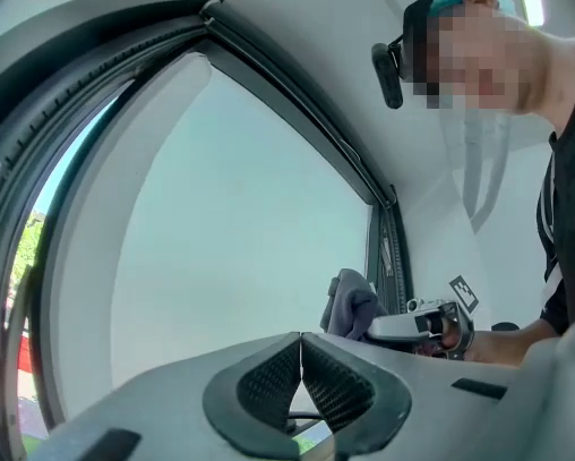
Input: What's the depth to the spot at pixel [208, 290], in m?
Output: 0.254 m, roughly.
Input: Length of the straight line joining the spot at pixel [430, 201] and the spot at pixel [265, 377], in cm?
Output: About 77.9 cm apart.
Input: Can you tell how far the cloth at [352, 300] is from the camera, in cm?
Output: The depth is 15.2 cm.
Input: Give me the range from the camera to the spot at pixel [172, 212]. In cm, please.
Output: Estimated at 23.9 cm.
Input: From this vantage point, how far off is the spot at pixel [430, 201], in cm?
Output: It's 55.1 cm away.
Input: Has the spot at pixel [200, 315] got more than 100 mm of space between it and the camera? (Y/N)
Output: Y
